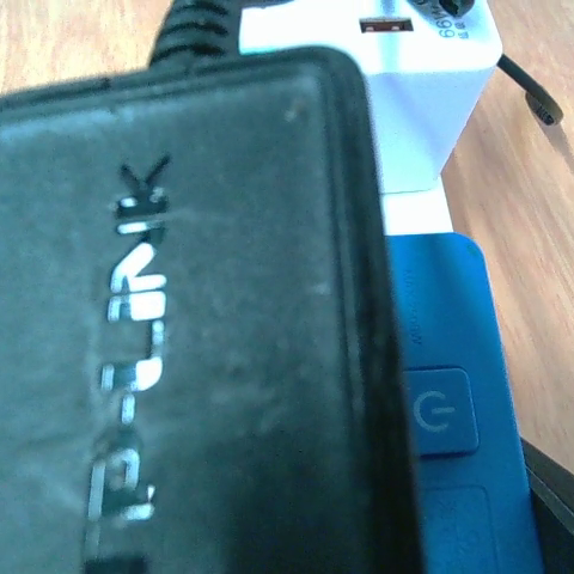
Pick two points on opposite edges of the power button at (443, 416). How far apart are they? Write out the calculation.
Physical span ≈ 1.2 cm
Opposite edges: (438, 370), (448, 454)
Span in the image = √((448 - 438)² + (454 - 370)²) = 85 px
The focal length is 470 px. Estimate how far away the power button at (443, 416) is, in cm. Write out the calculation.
Distance = focal length · physical span / span in the image = 470 · 1.2 / 85 = 6.6 cm
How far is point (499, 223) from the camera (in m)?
0.180
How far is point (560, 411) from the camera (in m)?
0.155
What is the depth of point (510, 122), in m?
0.198
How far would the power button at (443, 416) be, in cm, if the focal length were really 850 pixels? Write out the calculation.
Distance = focal length · physical span / span in the image = 850 · 1.2 / 85 = 12.0 cm
